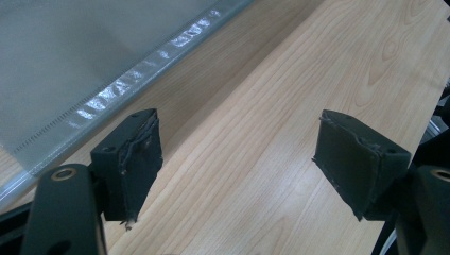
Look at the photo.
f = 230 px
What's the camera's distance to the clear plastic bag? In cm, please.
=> 19.6 centimeters
